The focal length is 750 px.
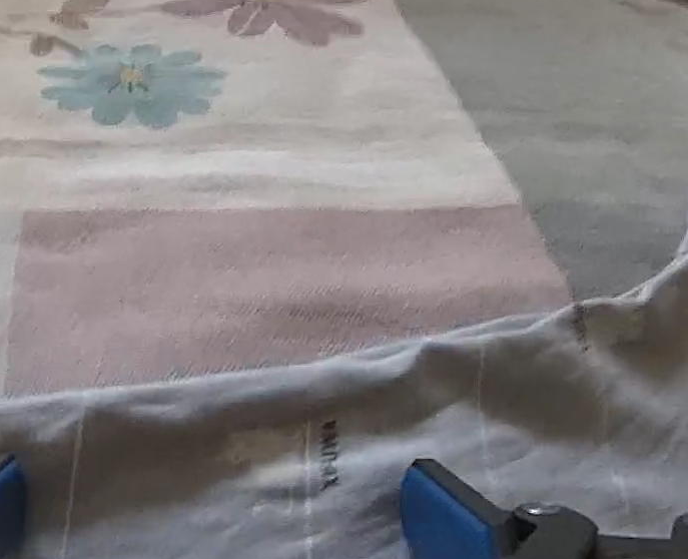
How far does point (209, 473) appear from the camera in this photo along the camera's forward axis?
0.532ft

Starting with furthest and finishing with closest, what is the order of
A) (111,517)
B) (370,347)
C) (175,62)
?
1. (175,62)
2. (370,347)
3. (111,517)

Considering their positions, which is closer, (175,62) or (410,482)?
(410,482)

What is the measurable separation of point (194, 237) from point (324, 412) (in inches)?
2.99

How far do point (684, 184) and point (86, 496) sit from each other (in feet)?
0.905

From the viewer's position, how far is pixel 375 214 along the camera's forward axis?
0.818ft

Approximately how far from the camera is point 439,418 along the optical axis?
0.185 m

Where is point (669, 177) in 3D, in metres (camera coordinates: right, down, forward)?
(0.146, -0.045, 0.309)

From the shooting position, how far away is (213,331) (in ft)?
0.652

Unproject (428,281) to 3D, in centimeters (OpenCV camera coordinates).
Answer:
(2.6, 0.0, 23.1)

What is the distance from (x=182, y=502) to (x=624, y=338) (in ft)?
0.454

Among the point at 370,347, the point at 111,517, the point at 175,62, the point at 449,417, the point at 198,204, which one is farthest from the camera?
the point at 175,62

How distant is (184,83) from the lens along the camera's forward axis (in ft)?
0.942

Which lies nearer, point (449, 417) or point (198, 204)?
point (449, 417)

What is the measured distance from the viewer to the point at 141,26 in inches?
12.52

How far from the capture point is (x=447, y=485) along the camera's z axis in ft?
0.454

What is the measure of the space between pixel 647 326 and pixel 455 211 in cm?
7.8

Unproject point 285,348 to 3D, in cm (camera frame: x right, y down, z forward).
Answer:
(-1.5, 1.8, 20.0)

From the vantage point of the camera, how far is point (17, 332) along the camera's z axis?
0.184 m

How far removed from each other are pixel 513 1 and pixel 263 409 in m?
0.333

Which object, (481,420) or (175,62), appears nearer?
(481,420)

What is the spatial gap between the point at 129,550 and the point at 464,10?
1.103 feet

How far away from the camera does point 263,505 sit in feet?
0.525
